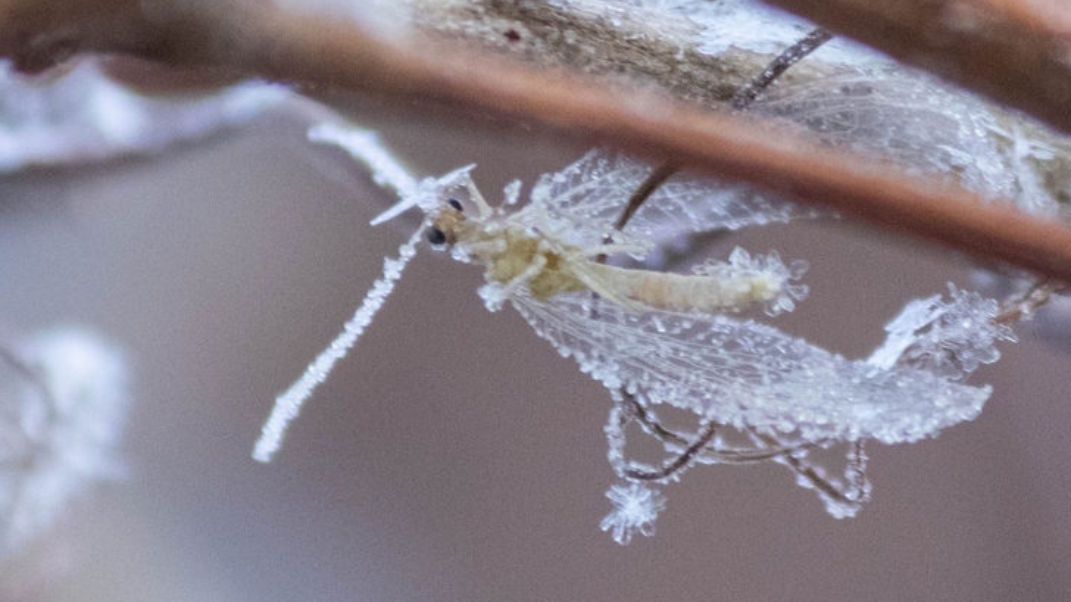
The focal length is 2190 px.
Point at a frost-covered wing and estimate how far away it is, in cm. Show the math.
Position in the image: (748, 373)
Edge pixels: (512, 301), (970, 415)
Size in the image = √((970 − 512)² + (415 − 301)²) = 472 px
Physical size ≈ 1.3 cm
Distance = focal length × physical size / size in the image = 2190 × 1.3 / 472 = 6.0 cm
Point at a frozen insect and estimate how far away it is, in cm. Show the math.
Position in the image: (656, 317)
Edge pixels: (380, 220), (964, 418)
Size in the image = √((964 − 380)² + (418 − 220)²) = 617 px
Physical size ≈ 1.6 cm
Distance = focal length × physical size / size in the image = 2190 × 1.6 / 617 = 5.7 cm
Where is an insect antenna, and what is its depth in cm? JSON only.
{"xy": [337, 346], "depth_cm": 5.9}
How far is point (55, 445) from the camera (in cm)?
6.6
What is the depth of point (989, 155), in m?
0.053
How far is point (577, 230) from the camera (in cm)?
5.5
